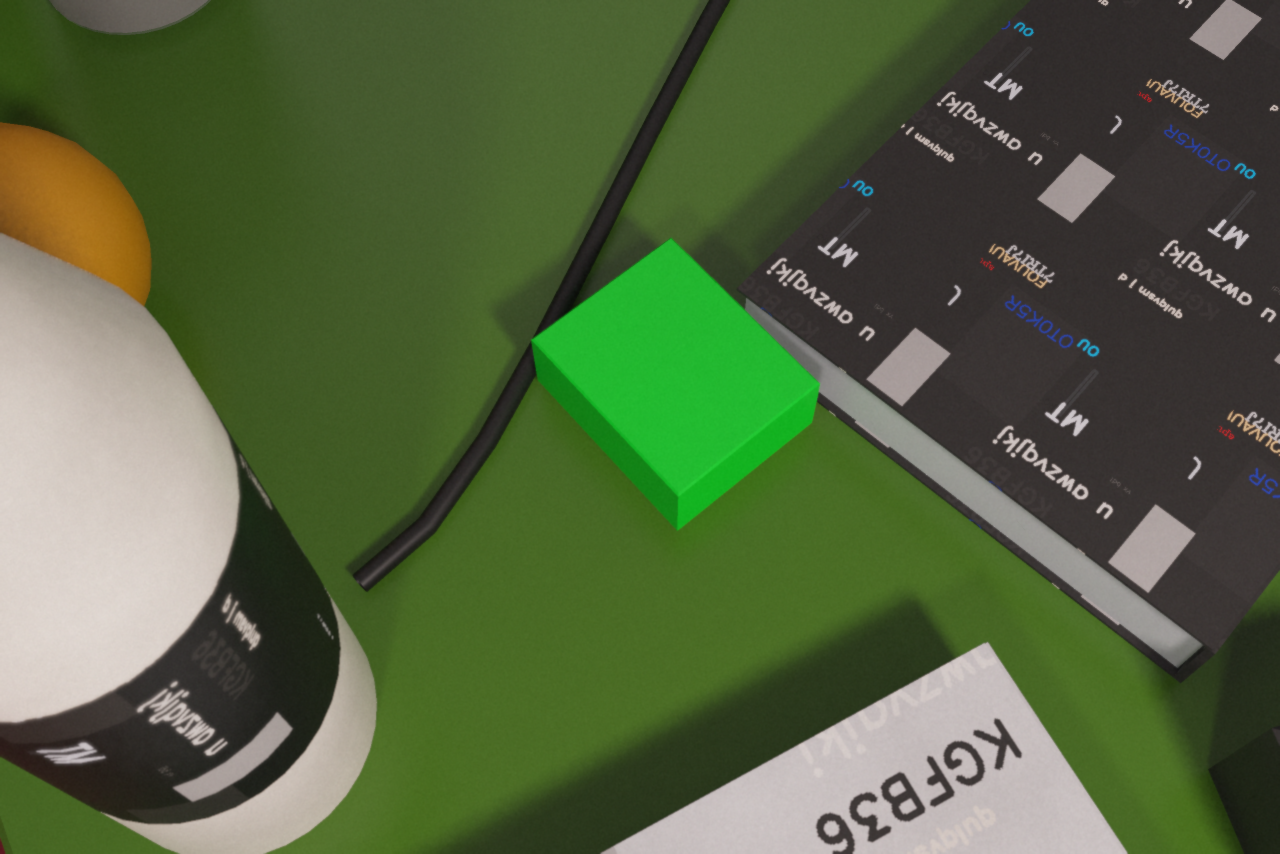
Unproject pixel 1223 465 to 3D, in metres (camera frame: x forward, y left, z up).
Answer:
(0.314, -0.125, -0.008)

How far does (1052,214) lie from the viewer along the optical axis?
34.2 cm

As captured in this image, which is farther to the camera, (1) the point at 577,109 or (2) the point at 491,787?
(1) the point at 577,109

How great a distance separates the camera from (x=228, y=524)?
0.208 m

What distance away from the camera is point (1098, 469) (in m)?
0.314

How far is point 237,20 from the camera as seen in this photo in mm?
400

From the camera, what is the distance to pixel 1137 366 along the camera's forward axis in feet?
1.064

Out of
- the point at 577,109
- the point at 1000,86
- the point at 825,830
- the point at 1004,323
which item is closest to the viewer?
the point at 825,830

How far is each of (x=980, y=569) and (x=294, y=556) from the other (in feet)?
0.516

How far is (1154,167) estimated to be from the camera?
0.347 m

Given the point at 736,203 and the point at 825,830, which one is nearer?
the point at 825,830

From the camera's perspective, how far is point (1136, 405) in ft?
1.051

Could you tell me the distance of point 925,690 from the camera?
292 millimetres

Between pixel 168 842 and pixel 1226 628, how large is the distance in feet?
0.711

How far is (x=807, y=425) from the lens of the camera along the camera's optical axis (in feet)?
1.127

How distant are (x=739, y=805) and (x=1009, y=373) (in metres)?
0.113

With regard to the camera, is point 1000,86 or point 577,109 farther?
point 577,109

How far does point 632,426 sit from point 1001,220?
10.1 cm

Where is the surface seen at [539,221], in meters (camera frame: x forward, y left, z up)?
(0.370, 0.025, 0.052)

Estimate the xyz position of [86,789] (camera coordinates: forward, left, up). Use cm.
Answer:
(24.0, 9.1, -5.9)

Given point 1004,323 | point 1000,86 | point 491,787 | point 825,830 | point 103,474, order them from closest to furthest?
point 103,474 < point 825,830 < point 491,787 < point 1004,323 < point 1000,86

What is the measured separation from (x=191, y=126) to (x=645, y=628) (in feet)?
0.597

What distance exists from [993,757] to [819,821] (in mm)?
37
